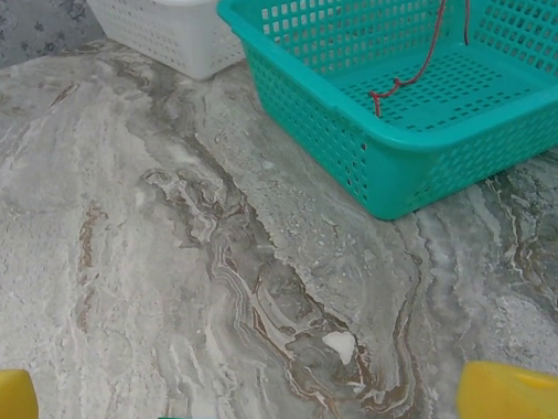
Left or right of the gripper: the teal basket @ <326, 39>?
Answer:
Going by the photo, right.
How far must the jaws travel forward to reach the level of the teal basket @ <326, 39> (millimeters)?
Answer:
Around 412 mm forward.
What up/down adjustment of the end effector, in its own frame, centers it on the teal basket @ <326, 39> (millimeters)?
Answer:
The gripper's vertical error to the teal basket @ <326, 39>, expressed in its own frame, is 56 mm up.
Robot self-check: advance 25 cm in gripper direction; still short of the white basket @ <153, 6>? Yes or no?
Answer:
Yes
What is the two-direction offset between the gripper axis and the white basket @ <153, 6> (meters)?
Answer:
The gripper should go 0.085 m left and 0.086 m up.
